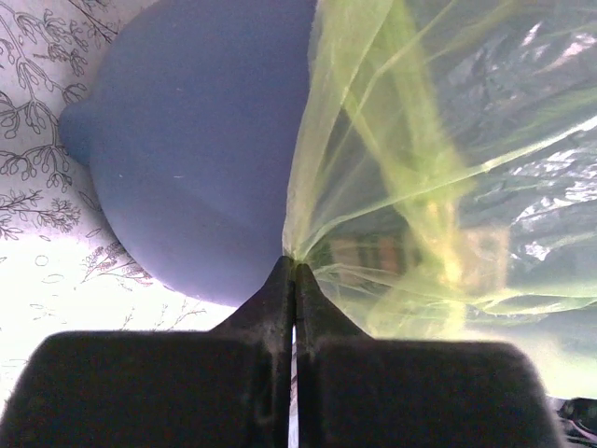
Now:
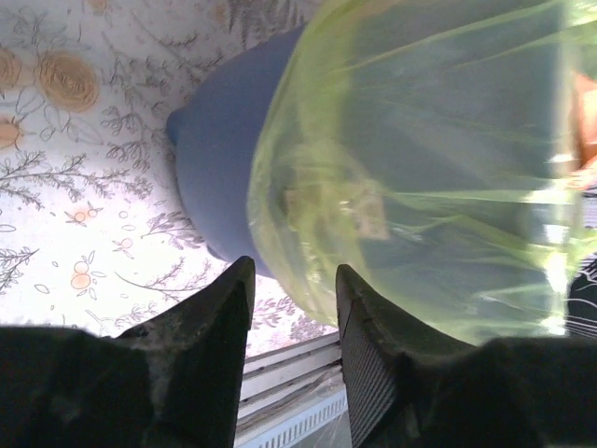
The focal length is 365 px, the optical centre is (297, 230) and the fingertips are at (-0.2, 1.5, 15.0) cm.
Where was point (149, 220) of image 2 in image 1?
[82, 261]
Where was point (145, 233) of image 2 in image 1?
[80, 281]
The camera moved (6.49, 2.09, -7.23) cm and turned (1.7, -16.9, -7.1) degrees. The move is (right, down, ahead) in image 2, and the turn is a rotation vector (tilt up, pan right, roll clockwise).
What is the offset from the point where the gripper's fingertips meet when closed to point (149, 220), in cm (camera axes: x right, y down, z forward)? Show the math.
In image 1: (82, 261)
Lens distortion: small
Corrected for the turn = (82, 261) rotated by (-1.7, 16.9, 7.1) degrees = (206, 250)
Disparity in x = 206 - 149 = 57 px
Pixels from centre = 206 - 297 = -91 px
Depth = (focal length · move right - pixels from centre · move ahead) / disparity = (365 · 6.49 - (-91) · (-7.23)) / 57 = (2368.85 - 657.93) / 57 = 1710.92 / 57 = 30.0 cm
Right of the camera = (x - centre x) · depth / focal length = (149 - 297) · 30.0 / 365 = -12.2 cm
Down from the camera = (y - centre y) · depth / focal length = (220 - 230) · 30.0 / 365 = -0.8 cm
From the fingertips = (right, down, depth) - fingertips = (-12.2, -0.8, 30.0) - (-0.2, 1.5, 15.0) = (-12.0, -2.3, 15.0) cm
Would the fingertips close on that exact spot? no
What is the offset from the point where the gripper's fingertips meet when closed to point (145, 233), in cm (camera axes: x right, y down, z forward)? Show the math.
In image 1: (80, 281)
Lens distortion: small
Corrected for the turn = (80, 281) rotated by (-1.7, 16.9, 7.1) degrees = (202, 268)
Disparity in x = 202 - 145 = 57 px
Pixels from centre = 202 - 297 = -95 px
Depth = (focal length · move right - pixels from centre · move ahead) / disparity = (365 · 6.49 - (-95) · (-7.23)) / 57 = (2368.85 - 686.85) / 57 = 1682 / 57 = 29.5 cm
Right of the camera = (x - centre x) · depth / focal length = (145 - 297) · 29.5 / 365 = -12.3 cm
Down from the camera = (y - centre y) · depth / focal length = (233 - 230) · 29.5 / 365 = 0.2 cm
From the fingertips = (right, down, depth) - fingertips = (-12.3, 0.2, 29.5) - (-0.2, 1.5, 15.0) = (-12.1, -1.3, 14.5) cm
Would the fingertips close on that exact spot? no
